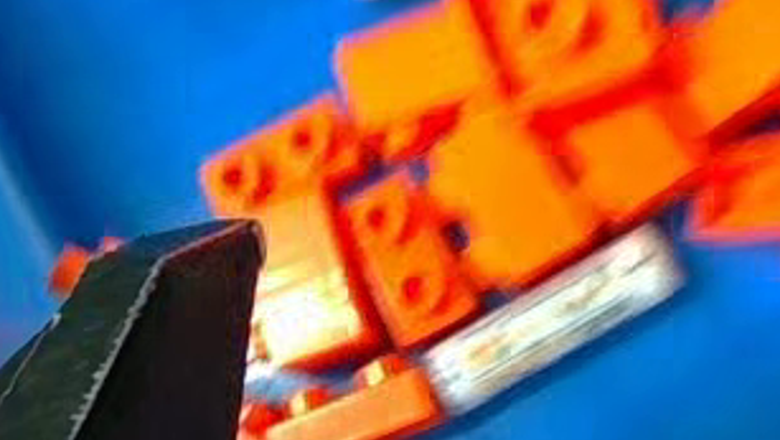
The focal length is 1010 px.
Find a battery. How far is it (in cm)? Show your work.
Position in the image: (560, 316)
Endpoints: (436, 388), (674, 252)
Size in pixels = sqrt((674 - 436)**2 + (388 - 252)**2) = 274 px
Physical size ~ 4.8 cm
Distance = focal length * physical size / size in pixels = 1010 * 4.8 / 274 = 17.7 cm
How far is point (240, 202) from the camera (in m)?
0.19
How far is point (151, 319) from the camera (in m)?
0.07
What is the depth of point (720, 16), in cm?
17.7
